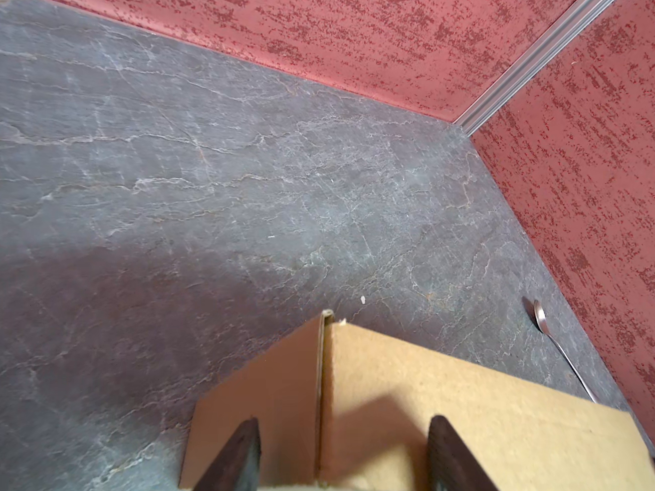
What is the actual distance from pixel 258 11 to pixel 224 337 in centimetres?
33.1

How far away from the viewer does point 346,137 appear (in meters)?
0.42

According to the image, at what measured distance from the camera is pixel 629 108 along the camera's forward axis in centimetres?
53.1

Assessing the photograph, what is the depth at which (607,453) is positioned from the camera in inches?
5.96

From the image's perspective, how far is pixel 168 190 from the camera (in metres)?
0.26

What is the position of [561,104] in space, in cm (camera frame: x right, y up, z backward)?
(43.2, 24.4, -60.4)

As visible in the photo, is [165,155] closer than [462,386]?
No

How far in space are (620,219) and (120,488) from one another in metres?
0.72

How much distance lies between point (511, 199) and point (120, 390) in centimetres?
71.9

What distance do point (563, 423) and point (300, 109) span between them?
0.36 metres

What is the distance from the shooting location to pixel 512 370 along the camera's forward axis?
1.257ft

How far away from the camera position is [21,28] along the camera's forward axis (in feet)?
0.84

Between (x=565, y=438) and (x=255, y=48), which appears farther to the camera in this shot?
(x=255, y=48)

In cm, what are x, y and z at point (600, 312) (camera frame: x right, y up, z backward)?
(48.5, -11.1, -57.9)

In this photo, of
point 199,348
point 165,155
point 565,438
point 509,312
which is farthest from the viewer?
point 509,312

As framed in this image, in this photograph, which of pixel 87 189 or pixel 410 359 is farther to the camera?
pixel 87 189

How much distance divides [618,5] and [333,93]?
19.99 inches

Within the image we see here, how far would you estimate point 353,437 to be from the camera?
83 millimetres

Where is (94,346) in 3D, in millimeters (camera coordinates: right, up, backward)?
(-125, -50, -187)

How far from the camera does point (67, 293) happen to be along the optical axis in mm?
193

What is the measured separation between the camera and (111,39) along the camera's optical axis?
0.30m

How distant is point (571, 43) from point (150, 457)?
0.80 meters

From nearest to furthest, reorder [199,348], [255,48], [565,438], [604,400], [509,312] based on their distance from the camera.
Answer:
[565,438] → [199,348] → [255,48] → [509,312] → [604,400]
